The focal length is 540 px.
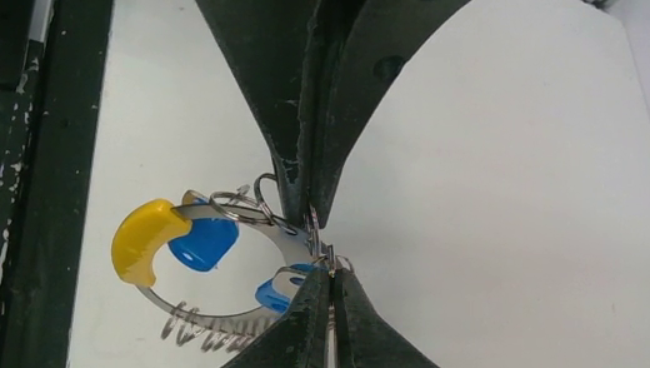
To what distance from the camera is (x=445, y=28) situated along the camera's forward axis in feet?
1.981

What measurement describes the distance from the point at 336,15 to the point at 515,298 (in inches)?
17.90

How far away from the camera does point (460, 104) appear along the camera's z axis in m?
0.566

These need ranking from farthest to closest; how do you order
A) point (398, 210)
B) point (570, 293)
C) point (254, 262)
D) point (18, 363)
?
point (570, 293)
point (398, 210)
point (254, 262)
point (18, 363)

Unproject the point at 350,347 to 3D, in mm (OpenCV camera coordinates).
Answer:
(4, 28, 89)

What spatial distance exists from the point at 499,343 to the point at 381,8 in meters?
0.434

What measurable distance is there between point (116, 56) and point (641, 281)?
23.43 inches

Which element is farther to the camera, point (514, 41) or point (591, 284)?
point (514, 41)

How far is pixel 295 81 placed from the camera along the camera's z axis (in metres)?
0.122

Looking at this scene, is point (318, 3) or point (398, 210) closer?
point (318, 3)

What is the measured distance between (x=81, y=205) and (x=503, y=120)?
436 mm

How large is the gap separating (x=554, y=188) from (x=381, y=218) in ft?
0.802

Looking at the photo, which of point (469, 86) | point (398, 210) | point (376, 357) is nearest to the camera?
point (376, 357)

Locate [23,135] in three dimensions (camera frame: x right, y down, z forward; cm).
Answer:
(-19.1, -3.0, 34.6)

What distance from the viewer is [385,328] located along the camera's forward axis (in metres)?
0.098

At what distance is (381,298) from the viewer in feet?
1.413

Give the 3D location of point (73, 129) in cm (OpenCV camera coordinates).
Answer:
(-17.2, -3.7, 37.4)

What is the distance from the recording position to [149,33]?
424 mm

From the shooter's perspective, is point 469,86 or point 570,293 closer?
point 570,293

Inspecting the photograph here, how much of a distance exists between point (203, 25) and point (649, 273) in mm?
563

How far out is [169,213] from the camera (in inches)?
7.25

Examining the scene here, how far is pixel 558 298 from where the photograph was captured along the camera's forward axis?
1.733 feet

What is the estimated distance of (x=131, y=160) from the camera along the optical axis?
0.378 m
